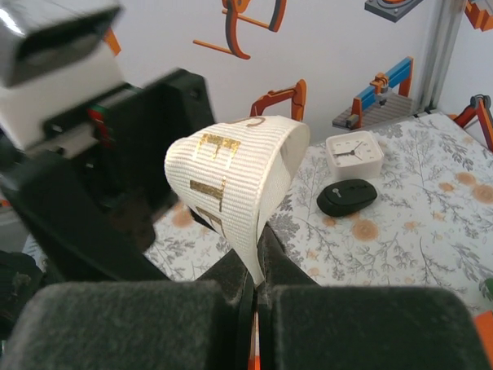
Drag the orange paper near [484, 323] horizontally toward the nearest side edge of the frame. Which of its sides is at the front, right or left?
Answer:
Right.
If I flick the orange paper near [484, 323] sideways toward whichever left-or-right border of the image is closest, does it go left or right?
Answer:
Right.
